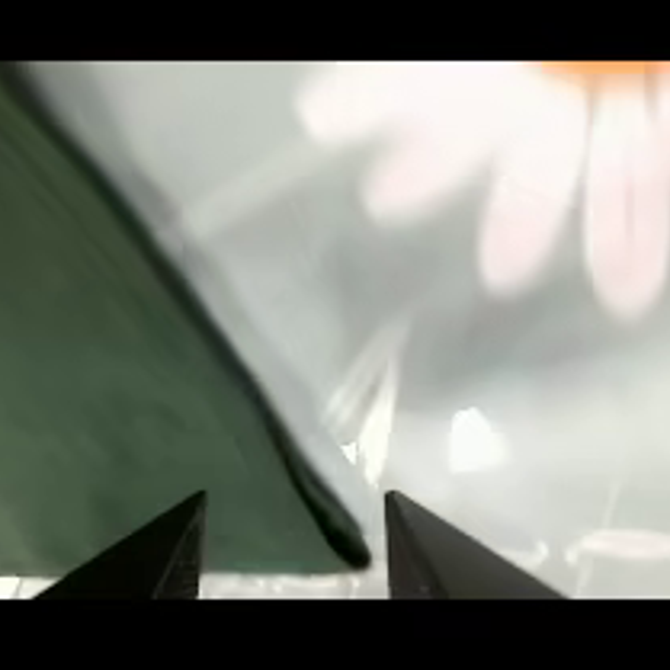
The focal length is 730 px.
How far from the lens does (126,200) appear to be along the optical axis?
0.654ft

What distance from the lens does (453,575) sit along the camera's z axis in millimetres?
142

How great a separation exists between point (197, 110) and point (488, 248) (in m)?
0.075

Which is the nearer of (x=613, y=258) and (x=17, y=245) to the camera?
(x=613, y=258)

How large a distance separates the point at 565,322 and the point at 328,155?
65 mm

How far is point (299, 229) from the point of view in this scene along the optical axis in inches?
7.18

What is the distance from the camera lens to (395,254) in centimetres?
17.5

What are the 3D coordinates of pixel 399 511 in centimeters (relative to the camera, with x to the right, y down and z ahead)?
(1.6, 4.3, 17.8)

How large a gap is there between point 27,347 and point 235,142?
129 mm

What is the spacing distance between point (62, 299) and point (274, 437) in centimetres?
8.2

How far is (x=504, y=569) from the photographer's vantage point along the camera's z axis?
0.144m

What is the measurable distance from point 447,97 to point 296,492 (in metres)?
0.142

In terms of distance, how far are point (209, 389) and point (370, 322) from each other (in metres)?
0.067

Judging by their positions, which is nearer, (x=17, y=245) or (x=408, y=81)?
(x=408, y=81)

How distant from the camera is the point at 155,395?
24.5 cm

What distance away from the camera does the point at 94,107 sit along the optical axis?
0.186 metres

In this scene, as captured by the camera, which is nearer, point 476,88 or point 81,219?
point 476,88

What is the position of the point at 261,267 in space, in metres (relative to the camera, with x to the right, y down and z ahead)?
(-0.020, -0.018, 0.194)

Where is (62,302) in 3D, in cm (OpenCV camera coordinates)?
(-8.9, -1.1, 23.6)

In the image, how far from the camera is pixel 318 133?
0.166 metres

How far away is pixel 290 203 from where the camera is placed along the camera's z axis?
0.179m
